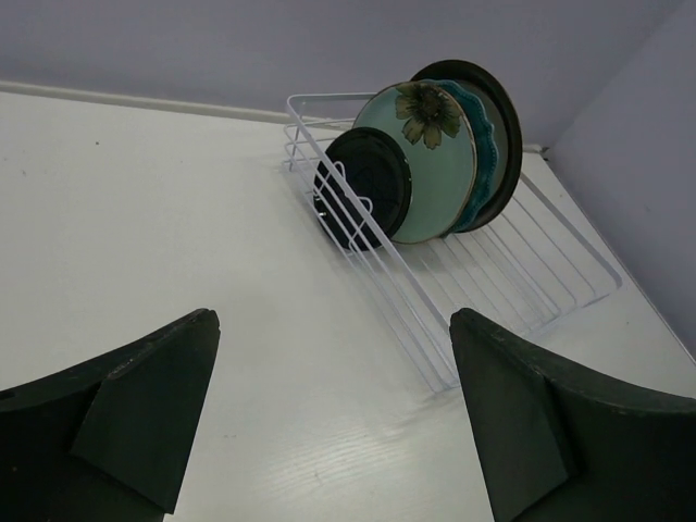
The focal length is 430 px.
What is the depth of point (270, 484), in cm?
36.7
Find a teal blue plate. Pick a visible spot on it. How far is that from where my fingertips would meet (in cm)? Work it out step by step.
Where the fingertips would meet: at (334, 313), depth ~ 14.9 cm
Teal blue plate: at (417, 113), depth ~ 51.1 cm
Ahead = object depth - fingertip depth = 51.1 - 14.9 = 36.2 cm
Right of the fingertips ~ 8.5 cm
Down from the fingertips ~ -20.1 cm
Distance = sqrt(ahead**2 + right**2 + down**2) = sqrt(36.2**2 + 8.5**2 + (-20.1)**2) = 42.3 cm
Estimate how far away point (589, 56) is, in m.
0.783
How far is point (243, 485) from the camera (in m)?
0.360
